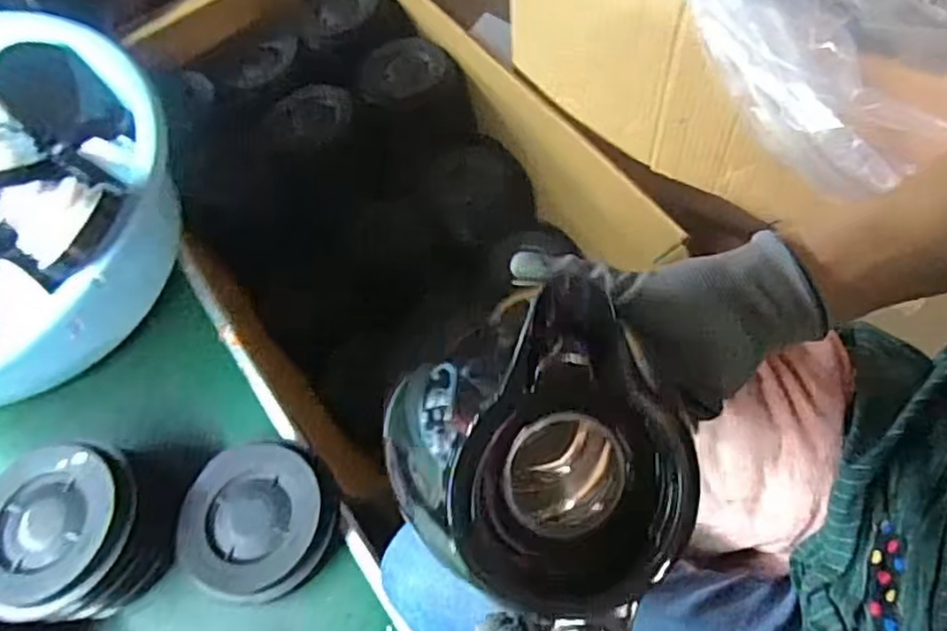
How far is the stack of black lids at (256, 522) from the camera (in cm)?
54.4
